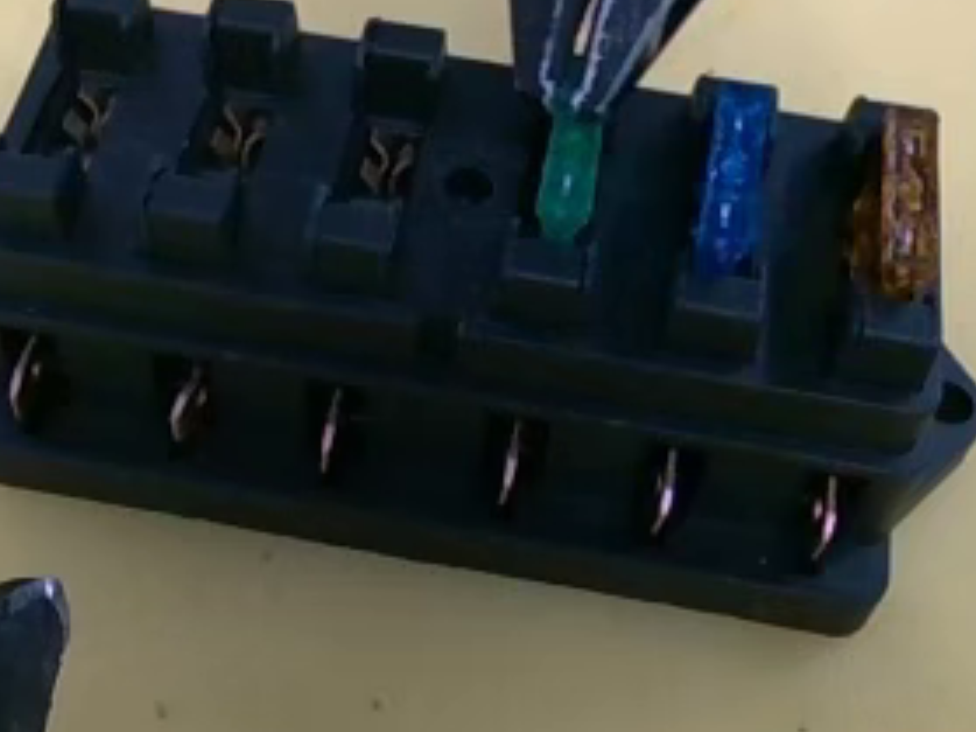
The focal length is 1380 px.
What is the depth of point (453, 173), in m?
0.132
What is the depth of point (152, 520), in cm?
14.3
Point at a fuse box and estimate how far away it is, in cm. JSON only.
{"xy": [442, 348], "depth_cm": 12.7}
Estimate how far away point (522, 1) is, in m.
0.115
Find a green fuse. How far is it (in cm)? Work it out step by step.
Position in the image: (571, 180)
Edge pixels: (558, 243), (580, 119)
Apparent size = sqrt((580 - 558)^2 + (243 - 119)^2) = 126 px
Real size: about 1.1 cm
Distance = focal length * real size / apparent size = 1380 * 1.1 / 126 = 12.0 cm
